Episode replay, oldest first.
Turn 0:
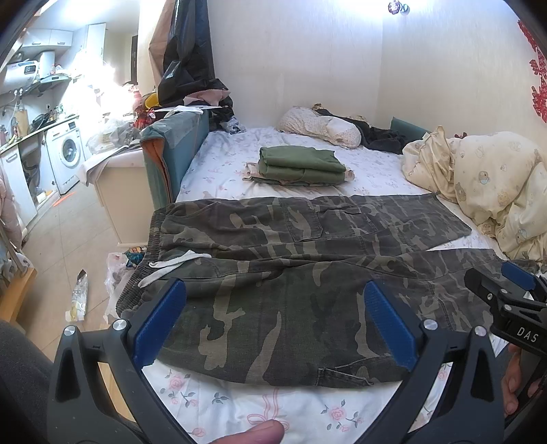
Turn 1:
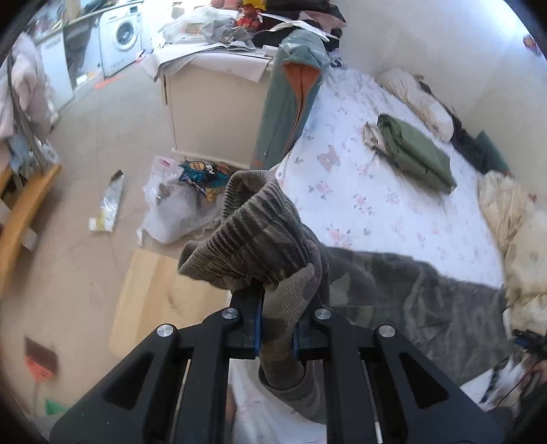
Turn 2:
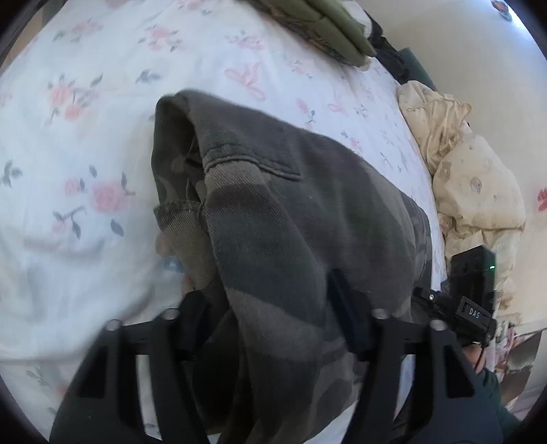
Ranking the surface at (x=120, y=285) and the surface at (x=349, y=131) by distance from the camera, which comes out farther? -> the surface at (x=349, y=131)
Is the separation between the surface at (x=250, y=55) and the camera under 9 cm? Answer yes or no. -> no
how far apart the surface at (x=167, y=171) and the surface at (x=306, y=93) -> 20.8 cm
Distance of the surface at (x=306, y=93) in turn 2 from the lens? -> 23.2 cm
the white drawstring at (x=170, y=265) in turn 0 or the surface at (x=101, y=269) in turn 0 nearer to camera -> the white drawstring at (x=170, y=265) in turn 0
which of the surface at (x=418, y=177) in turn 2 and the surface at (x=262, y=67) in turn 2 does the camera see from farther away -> the surface at (x=418, y=177) in turn 2
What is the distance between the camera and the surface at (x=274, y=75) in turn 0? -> 137.1 cm
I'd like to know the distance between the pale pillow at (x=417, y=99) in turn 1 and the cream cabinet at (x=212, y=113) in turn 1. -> 116.3 cm
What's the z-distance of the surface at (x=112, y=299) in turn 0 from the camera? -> 64.0 cm
